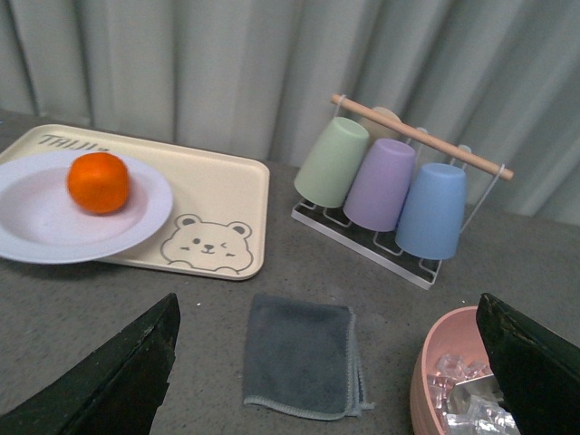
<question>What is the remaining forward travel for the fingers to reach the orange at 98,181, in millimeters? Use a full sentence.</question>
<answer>The remaining forward travel before the fingers are even with the orange at 98,181 is 321 millimeters.</answer>
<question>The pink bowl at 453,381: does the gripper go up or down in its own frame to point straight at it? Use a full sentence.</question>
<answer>In the gripper's frame, pointing straight at the pink bowl at 453,381 requires the gripper to move down.</answer>
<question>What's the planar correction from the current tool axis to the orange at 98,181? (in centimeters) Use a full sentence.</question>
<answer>Aligning the claw with the orange at 98,181 in the gripper's frame takes 24.0 centimeters left and 10.4 centimeters down.</answer>
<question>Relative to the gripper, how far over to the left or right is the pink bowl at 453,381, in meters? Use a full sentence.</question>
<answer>Laterally, the pink bowl at 453,381 lies away from the gripper tips by 0.148 meters right.</answer>
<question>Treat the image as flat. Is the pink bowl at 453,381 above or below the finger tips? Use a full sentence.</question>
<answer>The pink bowl at 453,381 appears below the finger tips in the image.</answer>
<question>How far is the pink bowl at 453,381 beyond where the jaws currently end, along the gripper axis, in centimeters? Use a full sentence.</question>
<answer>In the pointing direction, the distance still to close between the jaws and the pink bowl at 453,381 is 14.6 centimeters.</answer>
